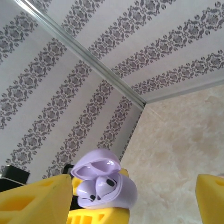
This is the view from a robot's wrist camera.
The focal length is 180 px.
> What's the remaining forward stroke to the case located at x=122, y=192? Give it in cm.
2.1
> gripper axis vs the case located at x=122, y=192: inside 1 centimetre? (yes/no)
No
